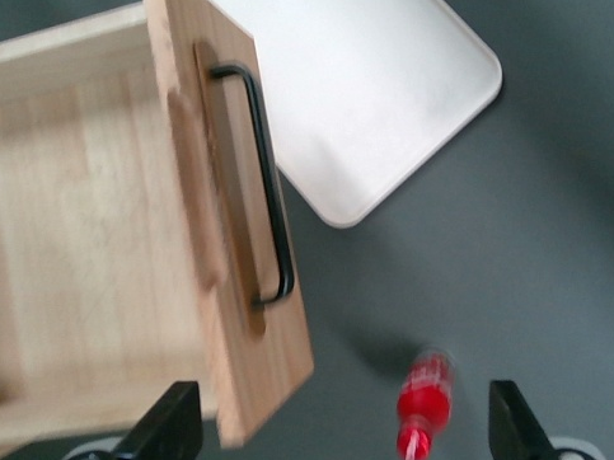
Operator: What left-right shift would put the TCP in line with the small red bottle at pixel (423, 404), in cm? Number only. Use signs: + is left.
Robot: -5.6
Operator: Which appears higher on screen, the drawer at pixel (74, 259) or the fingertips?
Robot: the drawer at pixel (74, 259)
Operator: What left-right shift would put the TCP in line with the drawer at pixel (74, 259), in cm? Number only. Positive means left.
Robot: 25.3
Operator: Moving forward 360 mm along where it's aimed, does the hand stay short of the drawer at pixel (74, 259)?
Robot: no
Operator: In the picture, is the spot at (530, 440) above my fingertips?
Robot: no
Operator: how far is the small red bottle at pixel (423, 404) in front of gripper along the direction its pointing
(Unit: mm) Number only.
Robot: 272
